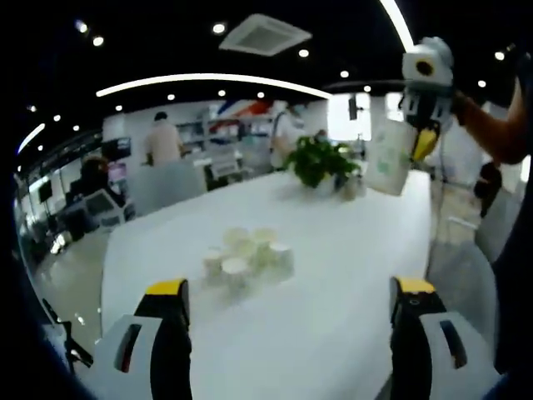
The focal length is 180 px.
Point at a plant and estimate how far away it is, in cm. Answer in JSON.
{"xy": [315, 160], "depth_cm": 76.3}
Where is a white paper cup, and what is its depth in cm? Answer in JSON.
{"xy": [395, 137], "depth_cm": 16.5}
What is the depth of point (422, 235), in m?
0.50
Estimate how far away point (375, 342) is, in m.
0.22
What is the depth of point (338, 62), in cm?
308.4
